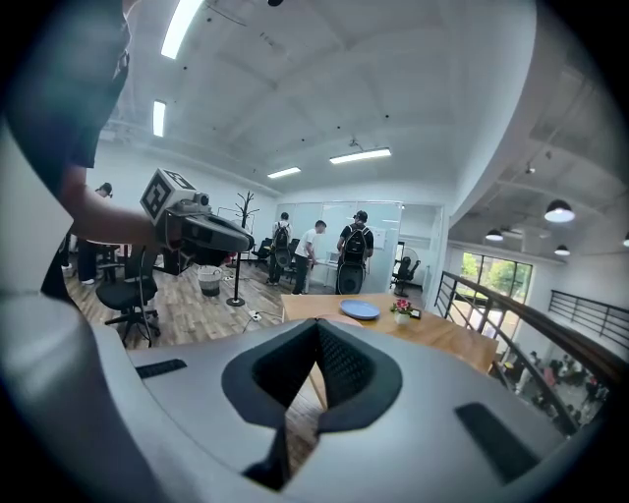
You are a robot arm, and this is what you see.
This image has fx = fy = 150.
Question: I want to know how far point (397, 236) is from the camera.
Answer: Around 303 centimetres.

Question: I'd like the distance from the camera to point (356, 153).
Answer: Around 229 centimetres.

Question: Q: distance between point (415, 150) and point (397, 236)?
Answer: Around 191 centimetres.

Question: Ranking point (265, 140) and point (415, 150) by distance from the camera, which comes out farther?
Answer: Point (265, 140).

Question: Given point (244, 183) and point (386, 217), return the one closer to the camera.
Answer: Point (386, 217).

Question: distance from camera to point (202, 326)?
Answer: Around 136 centimetres.

